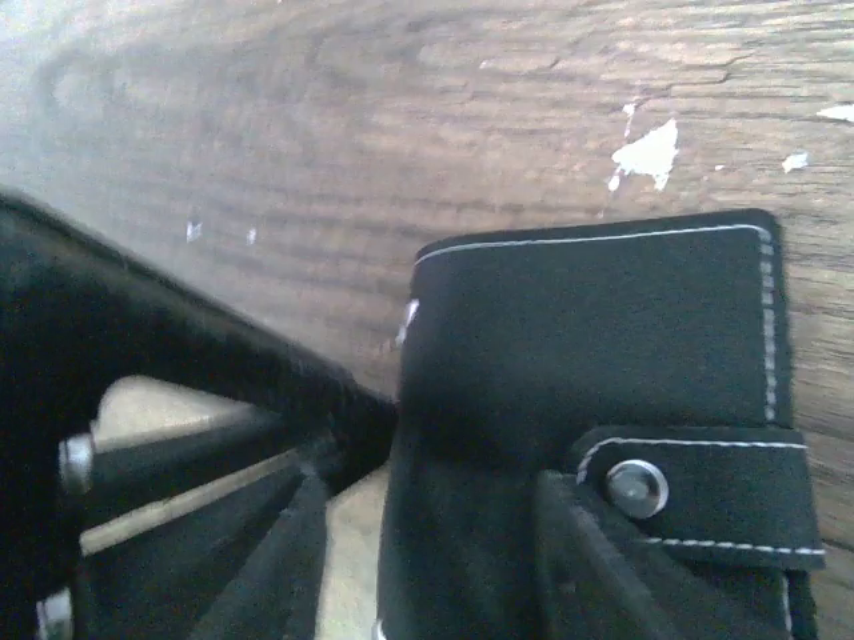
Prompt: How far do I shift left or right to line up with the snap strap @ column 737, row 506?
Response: right: 1.9 inches

